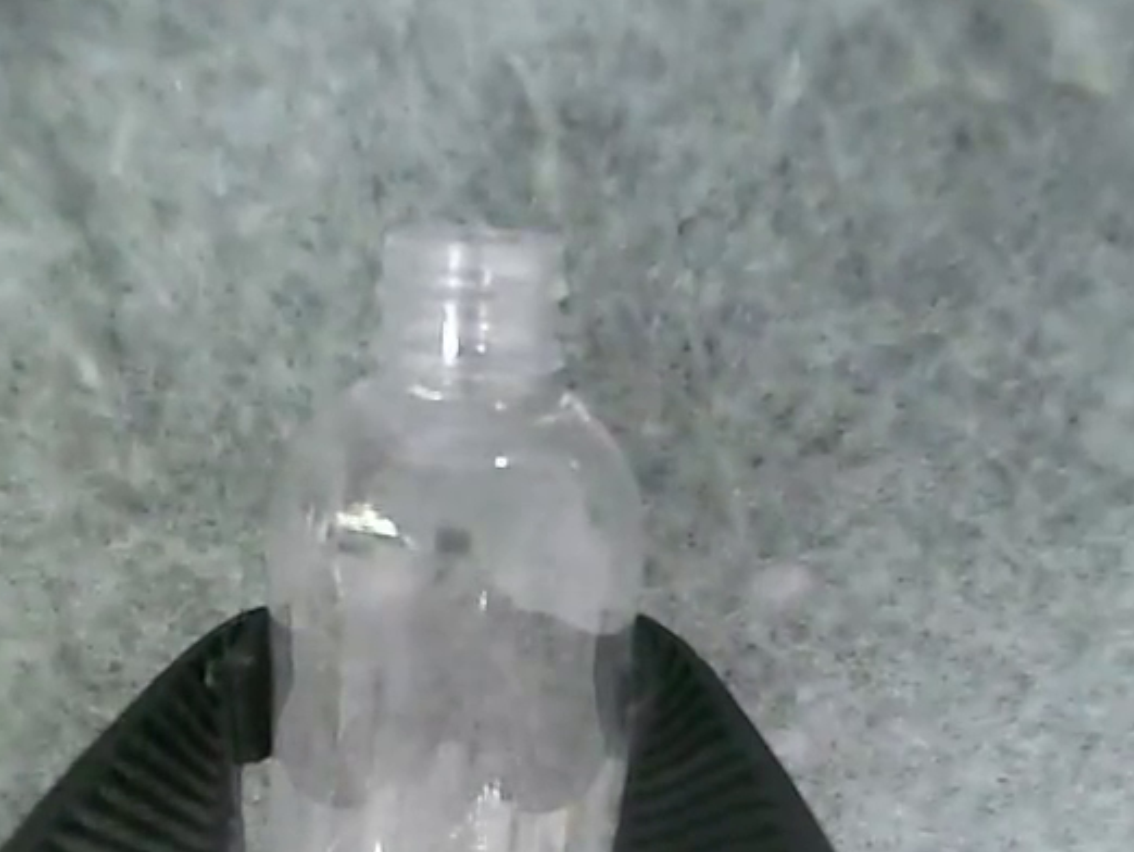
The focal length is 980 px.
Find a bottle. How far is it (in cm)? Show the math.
Location: (455, 529)
Opposite edges: (274, 617), (633, 617)
Apparent span = 633 - 274 = 359 px
Real span ≈ 4.6 cm
Distance from the camera = focal length * real span / apparent span = 980 * 4.6 / 359 = 12.6 cm
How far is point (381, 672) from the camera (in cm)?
12.5
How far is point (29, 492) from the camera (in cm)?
12.5
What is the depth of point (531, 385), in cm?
11.5
